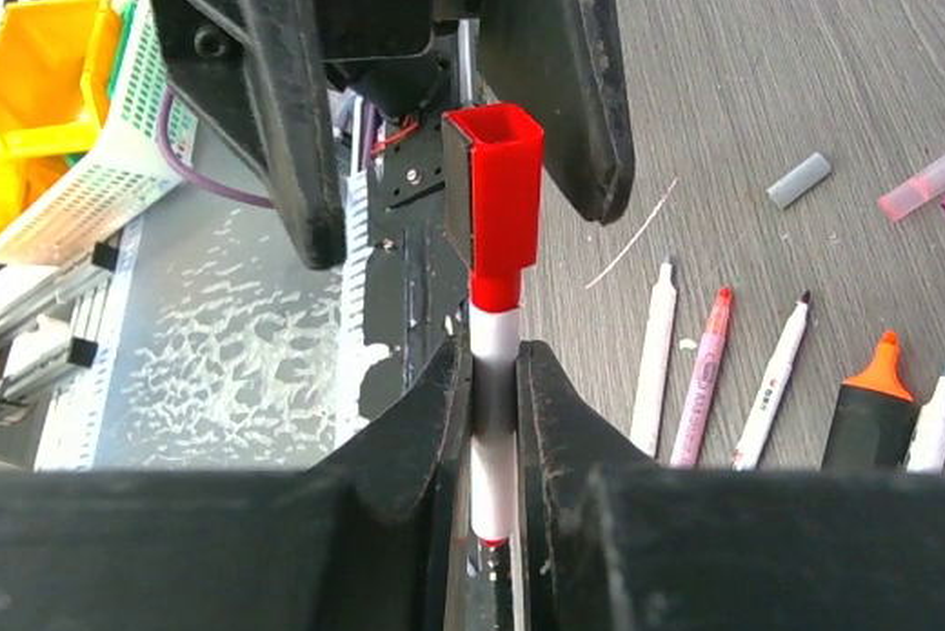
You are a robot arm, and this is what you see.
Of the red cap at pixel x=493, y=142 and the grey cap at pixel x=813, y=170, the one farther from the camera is the grey cap.
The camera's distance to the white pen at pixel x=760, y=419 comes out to 32 cm.
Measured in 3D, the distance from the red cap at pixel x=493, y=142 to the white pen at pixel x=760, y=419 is 25 cm.
